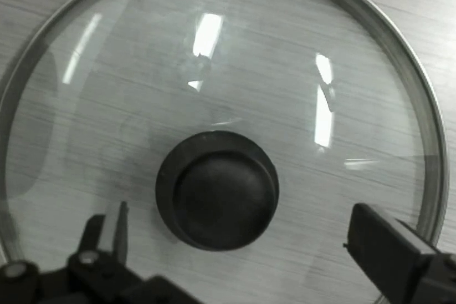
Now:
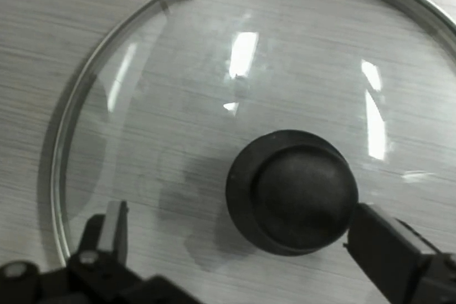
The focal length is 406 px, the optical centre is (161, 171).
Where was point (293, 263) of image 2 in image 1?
[223, 253]
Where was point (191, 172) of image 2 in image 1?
[131, 161]
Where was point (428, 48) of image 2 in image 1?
[369, 51]
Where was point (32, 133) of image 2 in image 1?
out of view
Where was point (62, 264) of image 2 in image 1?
[0, 244]
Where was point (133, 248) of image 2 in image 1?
[71, 233]
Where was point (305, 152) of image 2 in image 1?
[226, 159]
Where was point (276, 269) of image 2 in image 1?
[207, 258]
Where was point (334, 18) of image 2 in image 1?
[280, 14]
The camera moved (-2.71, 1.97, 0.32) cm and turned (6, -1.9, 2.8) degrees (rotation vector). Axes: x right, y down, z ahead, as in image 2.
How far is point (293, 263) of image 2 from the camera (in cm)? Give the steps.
In image 1: (223, 253)
Lens distortion: small
Corrected for the turn = (223, 253) rotated by (-6, 1.9, -2.8) degrees = (244, 295)
Parallax in x = 244 - 293 = -49 px
Pixels from centre = 244 - 161 = 83 px
Depth = (focal length * move right - pixels from centre * move ahead) / parallax = (406 * (-2.71) - 83 * 0.32) / (-49) = (-1100.26 - 26.56) / (-49) = -1126.82 / (-49) = 23.0 cm
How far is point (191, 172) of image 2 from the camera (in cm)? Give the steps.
In image 1: (131, 161)
Lens distortion: small
Corrected for the turn = (131, 161) rotated by (-6, 1.9, -2.8) degrees = (145, 205)
Parallax in x = 145 - 191 = -46 px
Pixels from centre = 145 - 161 = -16 px
Depth = (focal length * move right - pixels from centre * move ahead) / parallax = (406 * (-2.71) - (-16) * 0.32) / (-46) = (-1100.26 - (-5.12)) / (-46) = -1095.14 / (-46) = 23.8 cm
